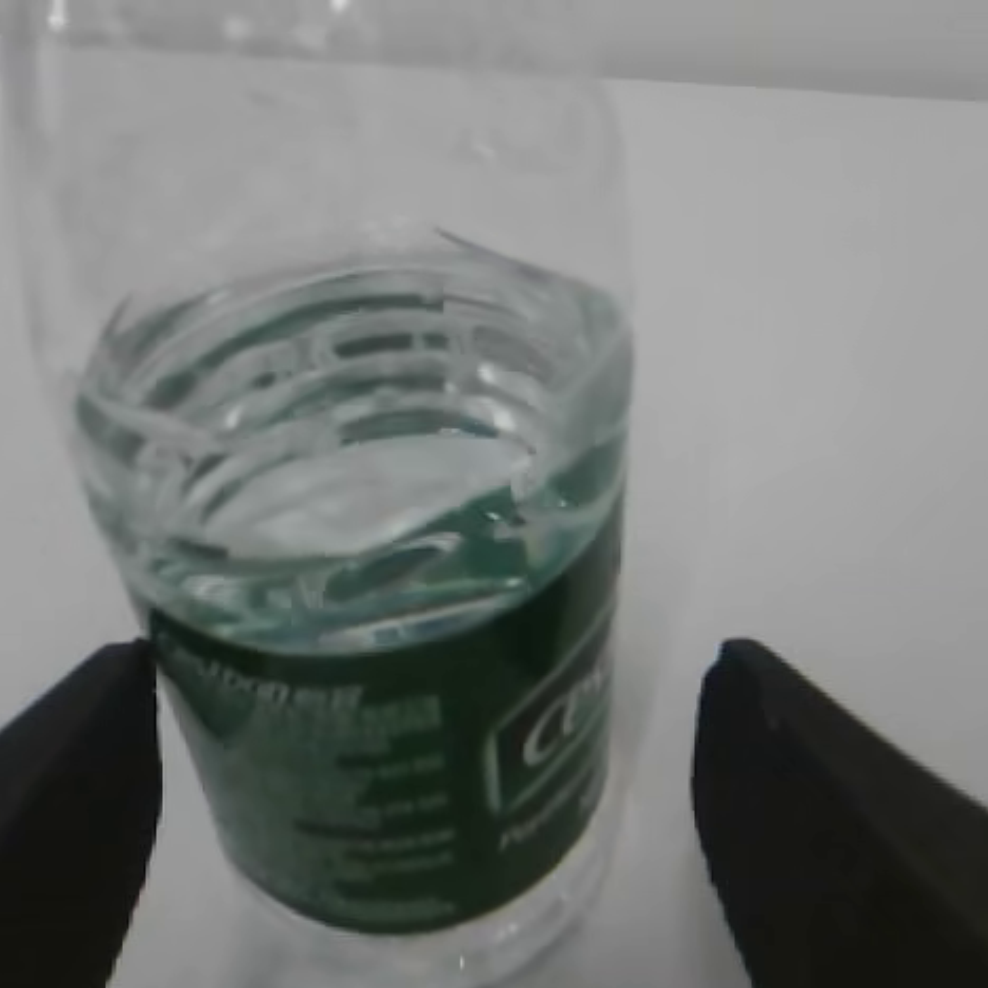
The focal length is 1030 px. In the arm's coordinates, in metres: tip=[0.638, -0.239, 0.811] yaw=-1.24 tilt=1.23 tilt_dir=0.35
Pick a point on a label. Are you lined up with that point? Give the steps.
Label: at (400, 790)
Going straight down, the gripper lands at: (436, 900)
Gap right in the image: about -0.002 m
Gap up in the image: about -0.012 m (measured in the arm's xy plane; from this camera angle, the point appears above the landing spot)
Image right, in the arm's axes = (cos(yaw), sin(yaw)) = (cos(-1.24), sin(-1.24)) = (0.325, -0.946)
Image up, in the arm's axes = (-sin(yaw), cos(yaw)) = (0.946, 0.325)
Move = gap right * image right + gap up * image up = -0.002 * (0.325, -0.946) + (-0.012) * (0.946, 0.325) = (-0.012, -0.002) m
Goal = tip + move = (0.638, -0.239) + (-0.012, -0.002) = (0.626, -0.241) m
Distance to move = sqrt((-0.012)^2 + (-0.002)^2) = 0.012 m
Lined up (within 0.02 m)? 0.012 < 0.02, so yes
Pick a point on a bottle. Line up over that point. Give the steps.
Bottle: at (326, 258)
Going straight down, the gripper lands at: (436, 900)
Gap right in the image: about -0.030 m
Gap up in the image: about 0.211 m
Image right, in the arm's axes = (cos(yaw), sin(yaw)) = (cos(-1.24), sin(-1.24)) = (0.325, -0.946)
Image up, in the arm's axes = (-sin(yaw), cos(yaw)) = (0.946, 0.325)
Move = gap right * image right + gap up * image up = -0.030 * (0.325, -0.946) + 0.211 * (0.946, 0.325) = (0.190, 0.097) m
Goal = tip + move = (0.638, -0.239) + (0.190, 0.097) = (0.828, -0.142) m
Distance to move = sqrt(0.190^2 + 0.097^2) = 0.213 m
Already lined up (within 0.02 m)? 0.213 >= 0.02, so no
